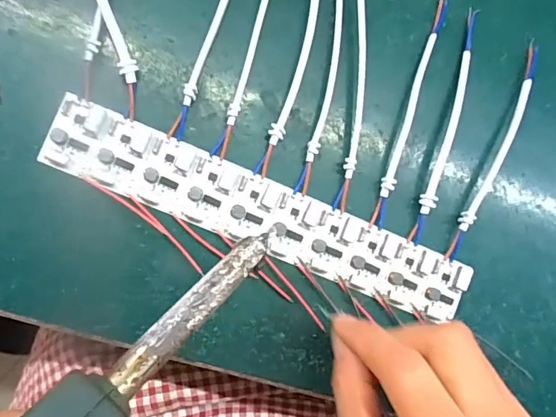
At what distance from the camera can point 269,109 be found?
261 mm

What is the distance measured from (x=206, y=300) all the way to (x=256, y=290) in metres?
0.081

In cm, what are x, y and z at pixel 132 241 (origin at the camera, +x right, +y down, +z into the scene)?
(-7.6, 1.7, 24.3)

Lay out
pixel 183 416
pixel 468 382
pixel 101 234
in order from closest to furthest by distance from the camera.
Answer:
pixel 468 382 < pixel 101 234 < pixel 183 416

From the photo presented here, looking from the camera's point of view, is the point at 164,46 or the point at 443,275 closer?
the point at 164,46

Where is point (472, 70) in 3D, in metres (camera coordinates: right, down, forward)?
(0.112, -0.079, 0.287)

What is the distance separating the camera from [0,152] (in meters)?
0.230

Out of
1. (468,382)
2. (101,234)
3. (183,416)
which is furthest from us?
(183,416)

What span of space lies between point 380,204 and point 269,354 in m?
0.104

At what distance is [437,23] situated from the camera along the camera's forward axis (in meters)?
0.284

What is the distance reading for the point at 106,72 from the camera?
238 millimetres

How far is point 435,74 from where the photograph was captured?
28.2cm

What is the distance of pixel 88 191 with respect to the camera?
0.781ft

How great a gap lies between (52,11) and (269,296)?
18.3 cm

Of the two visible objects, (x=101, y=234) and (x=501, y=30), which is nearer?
(x=101, y=234)

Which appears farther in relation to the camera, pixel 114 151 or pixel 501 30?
pixel 501 30

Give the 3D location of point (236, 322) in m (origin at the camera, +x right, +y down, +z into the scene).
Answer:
(-0.022, 0.061, 0.248)

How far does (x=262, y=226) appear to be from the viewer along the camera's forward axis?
0.838ft

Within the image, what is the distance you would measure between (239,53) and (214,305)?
0.471 feet

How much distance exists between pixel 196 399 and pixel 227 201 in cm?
16.7

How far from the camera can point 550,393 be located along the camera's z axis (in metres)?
0.288

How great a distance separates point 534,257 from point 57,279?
0.893 ft

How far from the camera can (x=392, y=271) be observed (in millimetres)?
272
